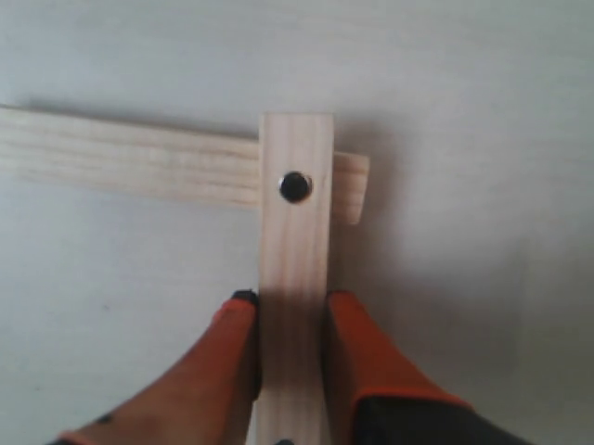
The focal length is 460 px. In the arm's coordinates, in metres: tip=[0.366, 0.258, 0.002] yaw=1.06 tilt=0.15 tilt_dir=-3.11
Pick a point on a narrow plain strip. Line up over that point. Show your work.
Narrow plain strip: pixel (131, 158)
Spot straight below the gripper: (293, 324)
Error right in the image ≈ -0.045 m
Error up in the image ≈ 0.041 m
Image right, in the arm's axes = (cos(yaw), sin(yaw)) = (cos(1.06), sin(1.06)) = (0.489, 0.872)
Image up, in the arm's axes = (-sin(yaw), cos(yaw)) = (-0.872, 0.489)
Move = error right × image right + error up × image up = -0.045 × (0.489, 0.872) + 0.041 × (-0.872, 0.489) = (-0.058, -0.019) m
Goal = tip + move = (0.366, 0.258) + (-0.058, -0.019) = (0.308, 0.239) m
Distance to move = √((-0.058)² + (-0.019)²) = 0.061 m
Lined up before moving (within 0.02 m)? 0.061 ≥ 0.02, so no
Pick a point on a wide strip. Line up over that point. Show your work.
Wide strip: pixel (295, 241)
Spot straight below the gripper: (293, 324)
Error right in the image ≈ 0.001 m
Error up in the image ≈ 0.026 m
Image right, in the arm's axes = (cos(yaw), sin(yaw)) = (cos(1.06), sin(1.06)) = (0.489, 0.872)
Image up, in the arm's axes = (-sin(yaw), cos(yaw)) = (-0.872, 0.489)
Move = error right × image right + error up × image up = 0.001 × (0.489, 0.872) + 0.026 × (-0.872, 0.489) = (-0.022, 0.014) m
Goal = tip + move = (0.366, 0.258) + (-0.022, 0.014) = (0.344, 0.272) m
Distance to move = √((-0.022)² + 0.014²) = 0.026 m
Lined up before moving (within 0.02 m)? 0.026 ≥ 0.02, so no
